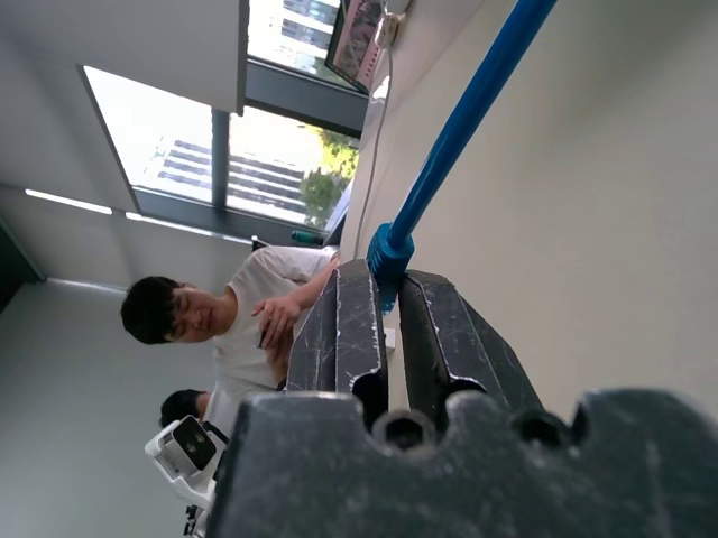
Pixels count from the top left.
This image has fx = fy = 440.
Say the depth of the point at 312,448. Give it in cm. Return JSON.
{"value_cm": 4.4}
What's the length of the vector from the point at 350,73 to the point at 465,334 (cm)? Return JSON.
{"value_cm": 86.5}
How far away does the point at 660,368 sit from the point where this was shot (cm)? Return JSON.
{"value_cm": 13.9}
